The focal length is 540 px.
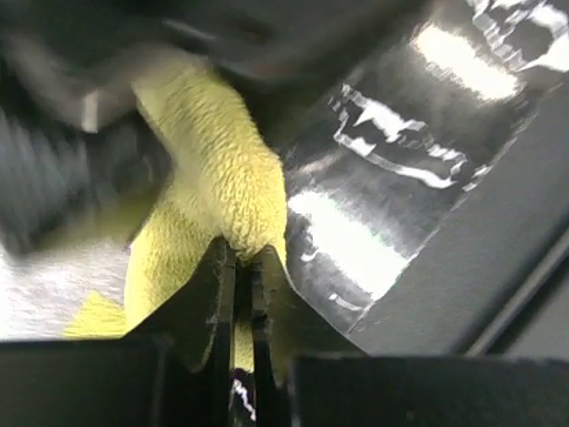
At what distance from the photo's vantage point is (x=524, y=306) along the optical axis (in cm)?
18.8

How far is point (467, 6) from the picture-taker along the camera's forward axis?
191 millimetres

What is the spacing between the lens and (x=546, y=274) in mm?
188

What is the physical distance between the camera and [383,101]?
0.622ft

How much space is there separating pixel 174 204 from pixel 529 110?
128 mm

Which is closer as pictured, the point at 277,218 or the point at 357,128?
the point at 277,218

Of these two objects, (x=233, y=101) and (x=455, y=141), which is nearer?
(x=233, y=101)

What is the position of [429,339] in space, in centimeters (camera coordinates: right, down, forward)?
(4.9, 4.3, 18.8)

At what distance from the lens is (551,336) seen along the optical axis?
185mm

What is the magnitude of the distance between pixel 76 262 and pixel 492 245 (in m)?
0.144

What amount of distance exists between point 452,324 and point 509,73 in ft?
0.294

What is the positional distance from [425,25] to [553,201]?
0.076 m

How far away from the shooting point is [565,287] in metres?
0.187

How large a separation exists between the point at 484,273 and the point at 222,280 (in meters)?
0.110

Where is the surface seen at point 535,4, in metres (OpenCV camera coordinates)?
(0.089, -0.074, 0.192)

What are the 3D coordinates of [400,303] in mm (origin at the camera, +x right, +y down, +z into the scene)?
(39, 31, 188)

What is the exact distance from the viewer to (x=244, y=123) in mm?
133

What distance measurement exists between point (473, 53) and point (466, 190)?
0.161 ft

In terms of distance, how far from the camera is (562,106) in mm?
191

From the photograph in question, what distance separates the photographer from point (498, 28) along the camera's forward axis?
0.191 m

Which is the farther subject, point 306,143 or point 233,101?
point 306,143
